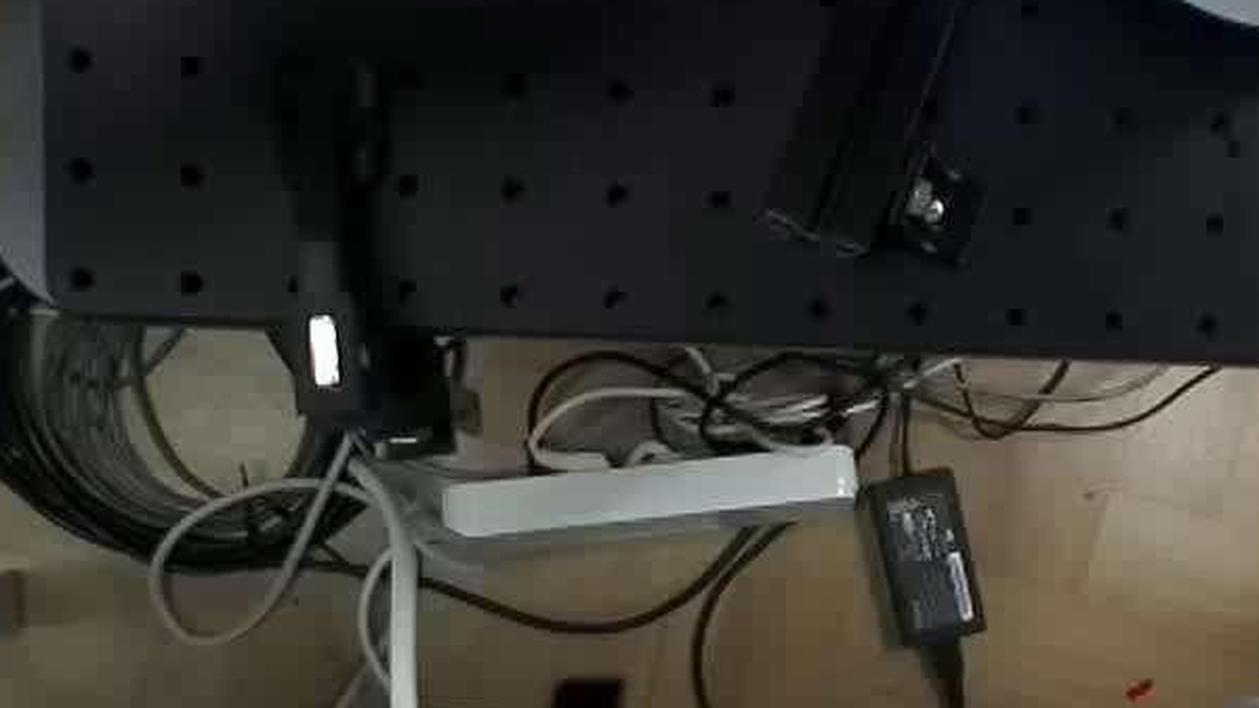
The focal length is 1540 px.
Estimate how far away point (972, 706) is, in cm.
124.0
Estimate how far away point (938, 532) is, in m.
1.189
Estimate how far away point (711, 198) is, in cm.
45.5
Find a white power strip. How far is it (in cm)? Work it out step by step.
Pixel: (785, 484)
Edges: (445, 521), (859, 479)
Size in the image = sqrt((859 - 445)^2 + (521 - 479)^2) = 416 px
Actual size: about 30.5 cm
Depth = focal length * actual size / size in the image = 1540 * 30.5 / 416 = 112.9 cm
